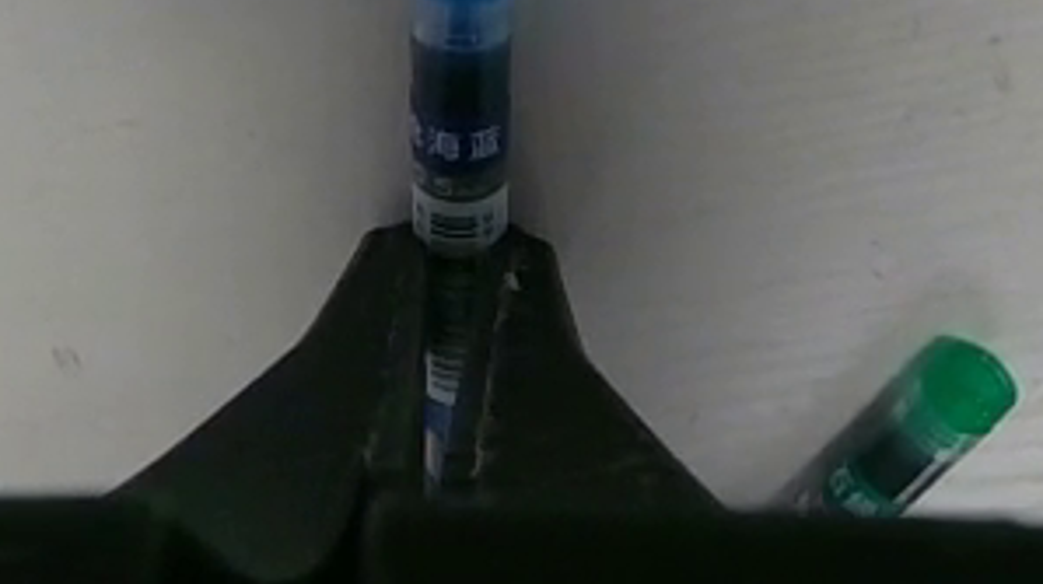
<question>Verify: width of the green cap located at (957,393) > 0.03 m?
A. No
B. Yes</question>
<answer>A.</answer>
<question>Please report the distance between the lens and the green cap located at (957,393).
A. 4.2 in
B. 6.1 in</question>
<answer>B.</answer>
